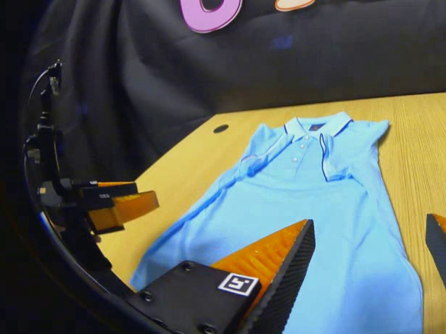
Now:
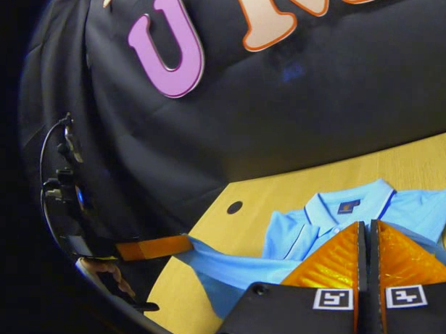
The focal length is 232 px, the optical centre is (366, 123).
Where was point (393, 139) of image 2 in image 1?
[357, 93]
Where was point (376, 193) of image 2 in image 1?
[338, 120]
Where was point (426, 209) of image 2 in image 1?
[370, 129]
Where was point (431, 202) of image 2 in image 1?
[375, 126]
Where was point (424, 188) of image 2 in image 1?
[373, 120]
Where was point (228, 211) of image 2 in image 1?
[214, 131]
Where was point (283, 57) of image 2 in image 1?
[299, 19]
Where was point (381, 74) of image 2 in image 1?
[360, 44]
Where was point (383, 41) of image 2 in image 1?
[368, 23]
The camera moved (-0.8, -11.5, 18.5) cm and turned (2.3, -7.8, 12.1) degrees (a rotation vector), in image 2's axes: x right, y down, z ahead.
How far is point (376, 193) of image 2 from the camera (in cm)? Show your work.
Match in image 1: (338, 120)
Lens distortion: too large to triangulate
Depth by eye ≈ 37.3 cm
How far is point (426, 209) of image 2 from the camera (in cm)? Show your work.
Match in image 1: (370, 129)
Lens distortion: too large to triangulate
Depth by eye ≈ 30.6 cm
